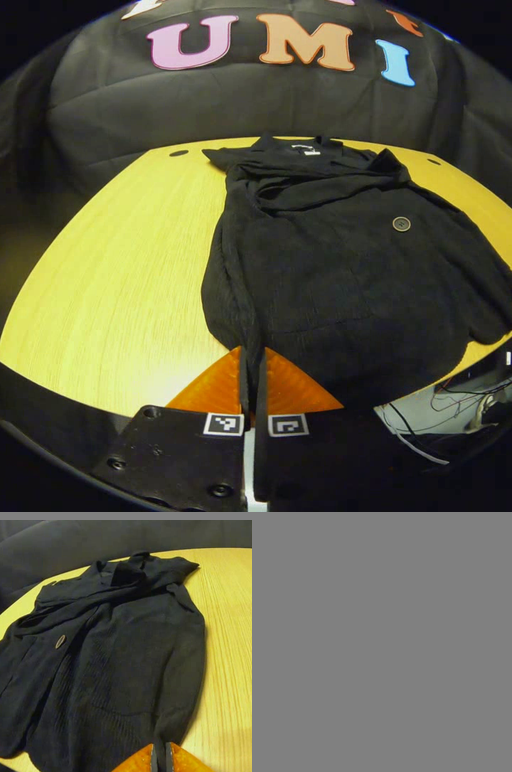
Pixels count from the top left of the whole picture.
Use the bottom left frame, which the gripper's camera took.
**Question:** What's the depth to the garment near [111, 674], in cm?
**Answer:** Roughly 21.5 centimetres.

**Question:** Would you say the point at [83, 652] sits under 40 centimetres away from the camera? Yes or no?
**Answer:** Yes.

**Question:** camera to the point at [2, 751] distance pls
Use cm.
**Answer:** Roughly 17.7 centimetres.

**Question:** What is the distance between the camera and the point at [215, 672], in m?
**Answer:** Roughly 0.192 metres.

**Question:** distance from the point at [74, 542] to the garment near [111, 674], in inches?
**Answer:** Roughly 32.8 inches.

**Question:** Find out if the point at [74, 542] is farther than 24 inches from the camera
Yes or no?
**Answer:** Yes.

